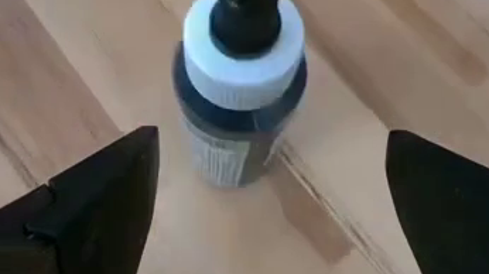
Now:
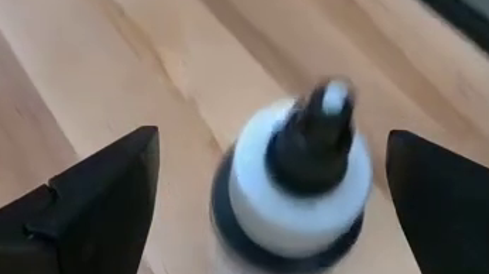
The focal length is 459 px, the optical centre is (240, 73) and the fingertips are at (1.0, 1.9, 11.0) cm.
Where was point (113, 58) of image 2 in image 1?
out of view
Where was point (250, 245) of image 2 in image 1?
[208, 106]
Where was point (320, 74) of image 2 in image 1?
out of view
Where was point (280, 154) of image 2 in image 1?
[220, 19]
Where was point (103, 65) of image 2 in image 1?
out of view
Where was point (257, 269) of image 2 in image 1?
[218, 130]
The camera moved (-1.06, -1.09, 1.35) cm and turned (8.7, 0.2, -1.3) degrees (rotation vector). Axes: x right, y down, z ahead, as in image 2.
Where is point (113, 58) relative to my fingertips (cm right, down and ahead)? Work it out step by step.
Match in image 1: out of view, so can't triangulate
Depth by eye ≈ 21.0 cm
Right of the camera = (x - centre x) * depth / focal length = (113 - 240) * 21.0 / 459 = -5.8 cm
Down from the camera = (y - centre y) * depth / focal length = (58 - 73) * 21.0 / 459 = -0.7 cm
Offset = (right, down, depth) - fingertips = (-5.8, -0.7, 21.0) - (1.0, 1.9, 11.0) = (-6.8, -2.6, 10.0) cm
Would closing now pinch that exact spot? no
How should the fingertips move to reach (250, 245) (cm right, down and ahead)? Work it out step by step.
Match in image 1: (208, 106)
Lens distortion: small
With the camera's turn undone = (208, 106) rotated by (-8.7, -0.2, 1.3) degrees = (204, 177)
Parallax in y = 177 - 245 = -68 px
Pixels from centre = 177 - 73 = 104 px
Depth = (focal length * move down - pixels from centre * move ahead) / parallax = (459 * (-1.09) - 104 * 1.35) / (-68) = (-500.31 - 140.4) / (-68) = -640.71 / (-68) = 9.4 cm
Right of the camera = (x - centre x) * depth / focal length = (250 - 240) * 9.4 / 459 = 0.2 cm
Down from the camera = (y - centre y) * depth / focal length = (245 - 73) * 9.4 / 459 = 3.5 cm
Offset = (right, down, depth) - fingertips = (0.2, 3.5, 9.4) - (1.0, 1.9, 11.0) = (-0.8, 1.6, -1.6) cm
Would closing now pinch that exact spot? maybe
